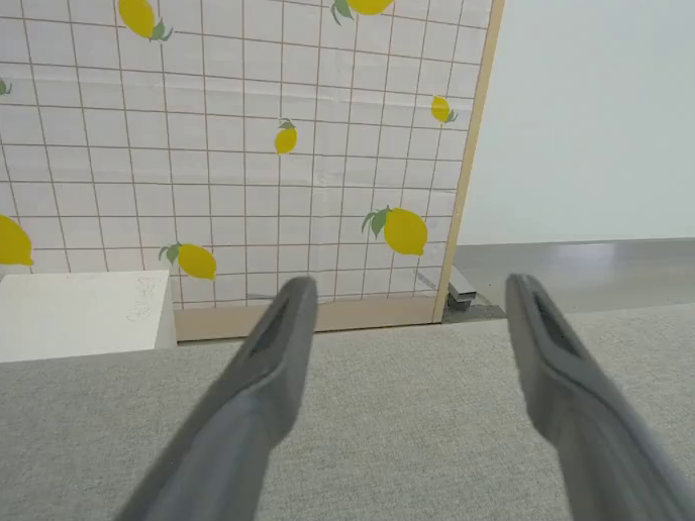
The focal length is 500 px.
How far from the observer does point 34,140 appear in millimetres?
667

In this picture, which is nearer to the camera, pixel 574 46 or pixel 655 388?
pixel 655 388

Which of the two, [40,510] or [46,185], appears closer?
[40,510]

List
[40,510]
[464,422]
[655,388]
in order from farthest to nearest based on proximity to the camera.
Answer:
[655,388], [464,422], [40,510]

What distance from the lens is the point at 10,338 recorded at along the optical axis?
636 mm

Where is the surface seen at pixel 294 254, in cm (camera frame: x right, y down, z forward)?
(-8.5, -1.0, 82.9)

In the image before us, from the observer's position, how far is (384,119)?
748mm

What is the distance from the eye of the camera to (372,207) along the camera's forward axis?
81.5cm

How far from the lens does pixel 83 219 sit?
73.3 centimetres

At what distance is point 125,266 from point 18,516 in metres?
0.619

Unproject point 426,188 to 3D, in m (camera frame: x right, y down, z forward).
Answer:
(0.133, -0.121, 0.818)

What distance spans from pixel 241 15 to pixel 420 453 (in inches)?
23.67

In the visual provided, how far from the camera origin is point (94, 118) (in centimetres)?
67.0

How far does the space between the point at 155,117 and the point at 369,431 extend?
58.0cm

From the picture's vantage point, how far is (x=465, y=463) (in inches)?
9.16

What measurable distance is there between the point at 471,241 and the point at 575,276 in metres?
0.301

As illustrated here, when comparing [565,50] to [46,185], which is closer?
[46,185]

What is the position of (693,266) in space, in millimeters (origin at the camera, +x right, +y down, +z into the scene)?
(955, 15, 1280)

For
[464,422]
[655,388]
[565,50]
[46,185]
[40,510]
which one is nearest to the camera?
[40,510]

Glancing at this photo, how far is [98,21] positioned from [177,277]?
369 millimetres

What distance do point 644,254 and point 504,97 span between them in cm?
72.1

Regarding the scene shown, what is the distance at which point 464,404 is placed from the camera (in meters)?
0.271

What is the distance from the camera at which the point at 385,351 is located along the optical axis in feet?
1.034
